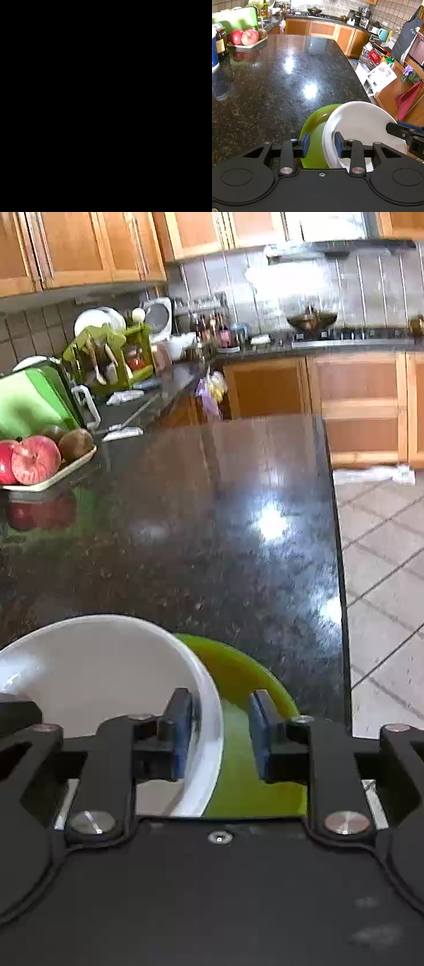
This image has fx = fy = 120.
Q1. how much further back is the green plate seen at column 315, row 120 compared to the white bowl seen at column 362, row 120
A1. 1.4 in

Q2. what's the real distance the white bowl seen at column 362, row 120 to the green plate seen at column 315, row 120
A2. 3.3 in

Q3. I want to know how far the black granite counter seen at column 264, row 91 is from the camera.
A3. 11.3 in

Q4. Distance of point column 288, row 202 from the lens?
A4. 1.5 in

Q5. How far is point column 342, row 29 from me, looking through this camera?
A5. 87.4 in

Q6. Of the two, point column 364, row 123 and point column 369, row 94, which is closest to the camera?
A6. point column 364, row 123

